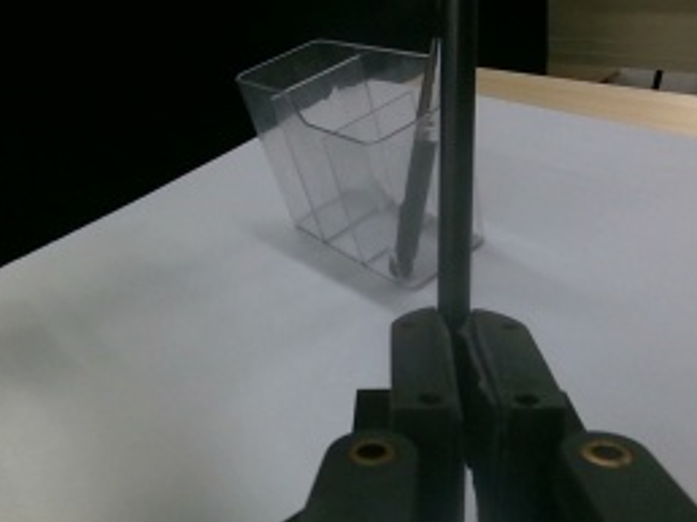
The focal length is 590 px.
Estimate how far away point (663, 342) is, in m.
0.246
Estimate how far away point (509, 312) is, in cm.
28.2
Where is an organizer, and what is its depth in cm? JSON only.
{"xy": [363, 163], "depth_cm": 26.6}
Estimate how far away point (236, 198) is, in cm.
44.2
